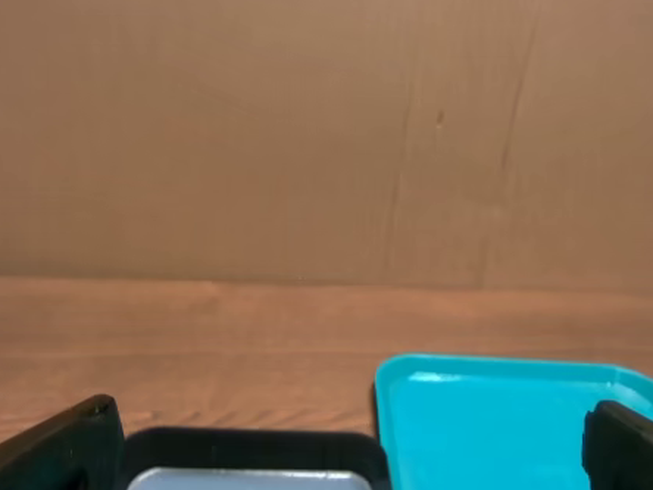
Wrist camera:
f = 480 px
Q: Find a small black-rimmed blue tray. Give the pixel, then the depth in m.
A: (250, 451), 0.350 metres
